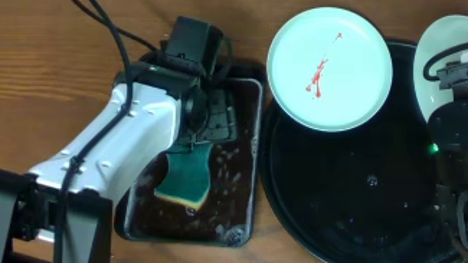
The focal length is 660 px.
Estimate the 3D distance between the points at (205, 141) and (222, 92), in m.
0.07
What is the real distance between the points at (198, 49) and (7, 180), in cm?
29.1
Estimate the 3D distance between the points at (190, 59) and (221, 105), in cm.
13.0
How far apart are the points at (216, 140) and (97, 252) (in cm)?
36.9
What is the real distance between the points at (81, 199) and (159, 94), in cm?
17.8
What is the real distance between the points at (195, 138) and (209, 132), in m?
0.02
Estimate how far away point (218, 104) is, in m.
0.83
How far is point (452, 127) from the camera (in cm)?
56.4
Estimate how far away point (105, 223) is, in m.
0.47
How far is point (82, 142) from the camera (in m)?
0.53
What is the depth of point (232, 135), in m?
0.84
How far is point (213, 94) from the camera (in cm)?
82.9
